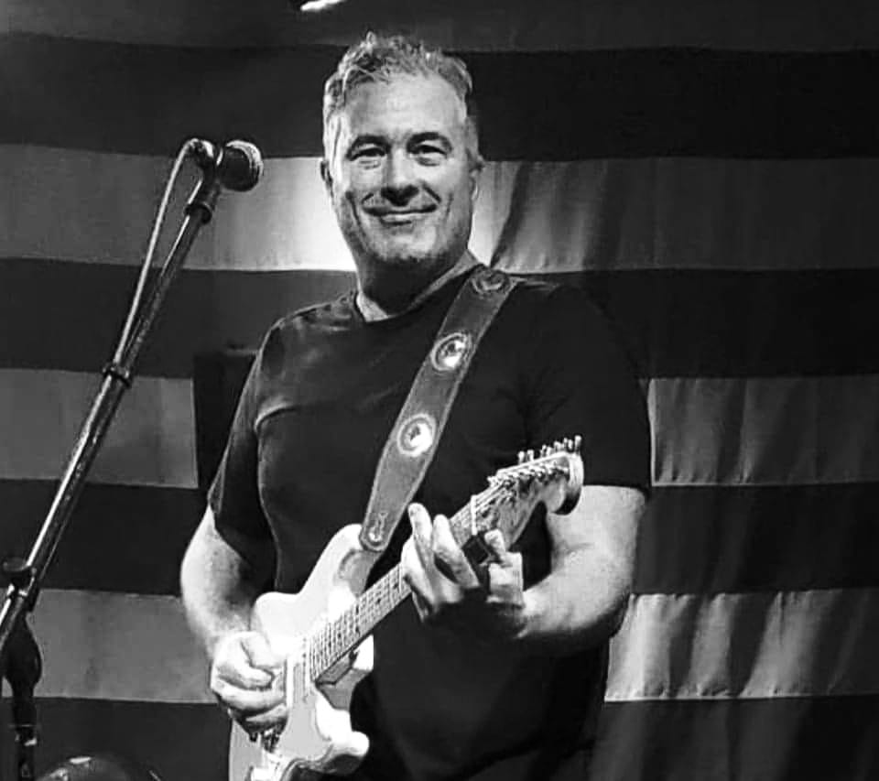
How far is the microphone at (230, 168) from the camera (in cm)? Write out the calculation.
Edges: (190, 156), (262, 156)
True size across the view ≈ 7.5 cm
Size in the image = 262 - 190 = 72 px
Focal length ≈ 2370 px
Distance from the camera = focal length * true size / size in the image = 2370 * 7.5 / 72 = 246.9 cm
